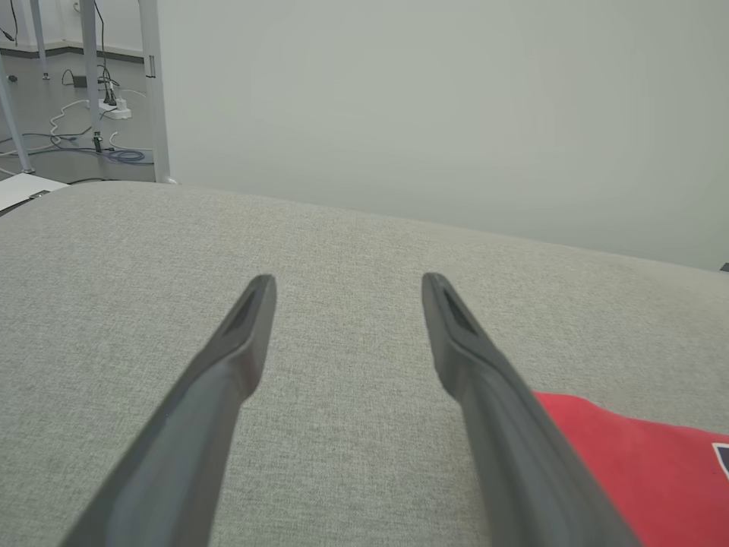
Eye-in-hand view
[request] what depth is pixel [417, 180] at
Write numbers in words.
[reply] Sixty-nine centimetres.
[request] I want the one farther from the camera, pixel [274, 43] or pixel [130, 64].
[reply] Pixel [130, 64].
[request] camera distance: pixel [355, 465] less than pixel [725, 176]? Yes or no?
[reply] Yes.
[request] I'd like the distance from the camera to pixel [567, 203]. Write numbers in words.
[reply] Seventy-two centimetres.
